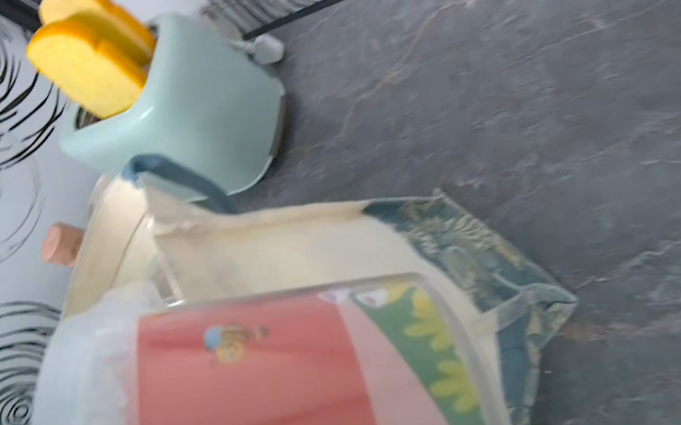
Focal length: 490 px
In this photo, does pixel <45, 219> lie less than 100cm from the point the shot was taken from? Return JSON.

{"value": true}

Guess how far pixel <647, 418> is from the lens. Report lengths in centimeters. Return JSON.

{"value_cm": 28.4}

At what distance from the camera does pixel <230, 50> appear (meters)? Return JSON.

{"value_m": 0.502}

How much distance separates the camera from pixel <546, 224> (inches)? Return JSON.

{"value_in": 13.7}

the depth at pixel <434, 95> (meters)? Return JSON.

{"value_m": 0.441}

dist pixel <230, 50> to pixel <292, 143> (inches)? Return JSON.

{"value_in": 4.5}

